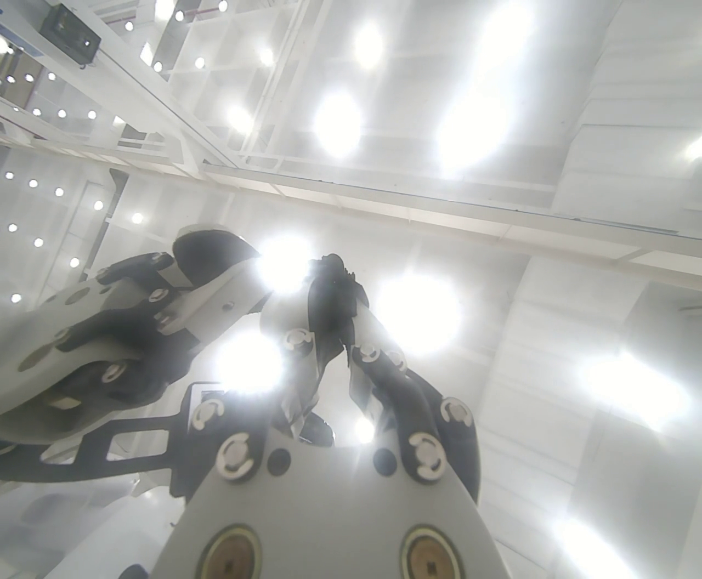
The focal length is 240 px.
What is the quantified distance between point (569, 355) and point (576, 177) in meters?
3.92

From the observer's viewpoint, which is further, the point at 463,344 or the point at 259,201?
the point at 259,201

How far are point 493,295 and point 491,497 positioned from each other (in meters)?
4.14

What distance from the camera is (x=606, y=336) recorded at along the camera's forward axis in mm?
4986

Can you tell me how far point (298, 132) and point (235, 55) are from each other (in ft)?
12.47

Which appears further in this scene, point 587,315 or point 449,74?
point 449,74

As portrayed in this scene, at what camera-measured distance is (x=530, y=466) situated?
4.87 metres

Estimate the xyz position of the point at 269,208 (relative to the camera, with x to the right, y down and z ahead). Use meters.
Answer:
(-2.169, -2.521, 7.720)

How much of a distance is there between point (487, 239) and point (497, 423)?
159.20 inches

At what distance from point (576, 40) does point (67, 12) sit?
10947 millimetres

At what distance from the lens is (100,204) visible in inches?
409.02

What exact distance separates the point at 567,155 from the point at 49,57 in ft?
37.49

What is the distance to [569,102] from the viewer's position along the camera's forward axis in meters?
5.90

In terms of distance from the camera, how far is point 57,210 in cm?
1047.0

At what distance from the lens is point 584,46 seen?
598.0 centimetres

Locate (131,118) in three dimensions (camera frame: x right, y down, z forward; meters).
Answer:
(-5.398, -4.451, 6.416)

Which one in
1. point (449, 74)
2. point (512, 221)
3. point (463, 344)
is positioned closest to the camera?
point (512, 221)

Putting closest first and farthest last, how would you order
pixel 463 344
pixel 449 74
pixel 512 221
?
pixel 512 221 < pixel 463 344 < pixel 449 74

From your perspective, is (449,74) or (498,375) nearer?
(498,375)

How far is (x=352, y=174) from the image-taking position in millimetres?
6840

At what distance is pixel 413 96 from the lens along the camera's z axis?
6622 millimetres

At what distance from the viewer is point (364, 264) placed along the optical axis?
6.54m

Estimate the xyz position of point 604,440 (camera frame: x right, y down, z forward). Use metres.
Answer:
(5.075, 2.907, 4.655)
